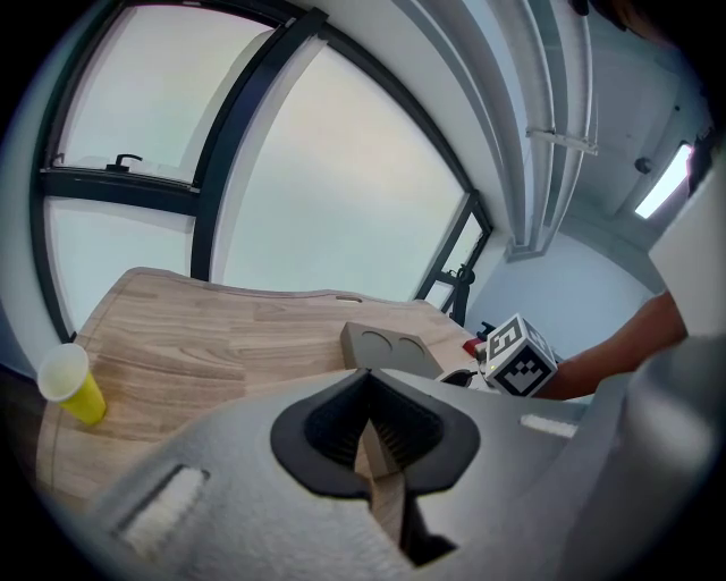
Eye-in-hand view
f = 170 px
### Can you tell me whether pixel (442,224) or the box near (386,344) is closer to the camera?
box near (386,344)

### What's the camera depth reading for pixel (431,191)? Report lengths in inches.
44.1

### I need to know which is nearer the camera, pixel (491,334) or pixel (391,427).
pixel (391,427)

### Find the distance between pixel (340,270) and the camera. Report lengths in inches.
41.4

